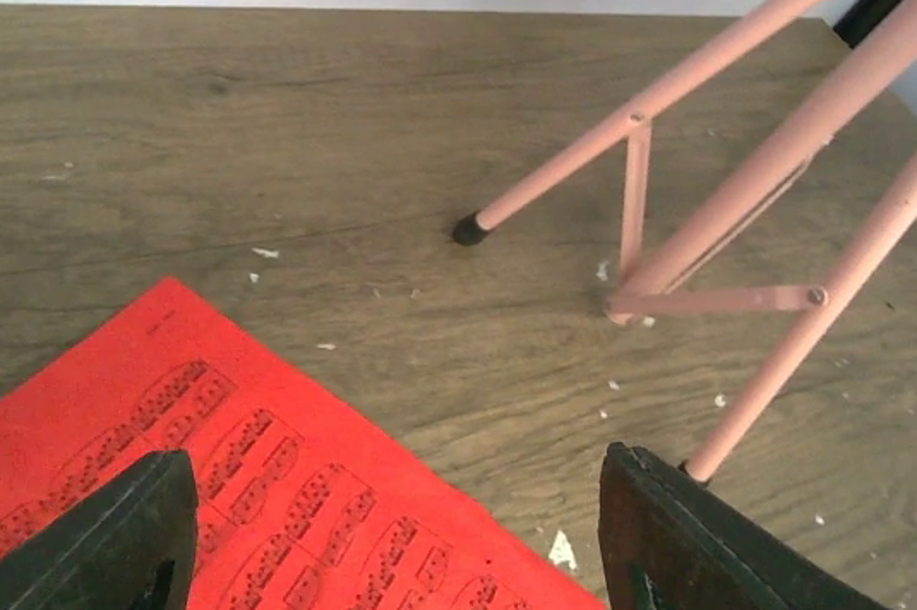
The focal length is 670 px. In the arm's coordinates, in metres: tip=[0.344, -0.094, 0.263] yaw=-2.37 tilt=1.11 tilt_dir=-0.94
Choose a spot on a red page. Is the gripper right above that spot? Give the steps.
Red page: at (336, 545)
Going straight down, the gripper lands: below the picture
Error right in the picture ≈ 0.033 m
Error up in the picture ≈ 0.051 m
Picture right, in the arm's axes = (cos(yaw), sin(yaw)) = (cos(-2.37), sin(-2.37)) = (-0.717, -0.697)
Picture up, in the arm's axes = (-sin(yaw), cos(yaw)) = (0.697, -0.717)
Move = error right · picture right + error up · picture up = 0.033 · (-0.717, -0.697) + 0.051 · (0.697, -0.717) = (0.012, -0.060) m
Goal = tip + move = (0.344, -0.094) + (0.012, -0.060) = (0.356, -0.154) m
Distance to move = √(0.012² + (-0.060)²) = 0.061 m
Lined up (within 0.02 m)? 0.061 ≥ 0.02, so no
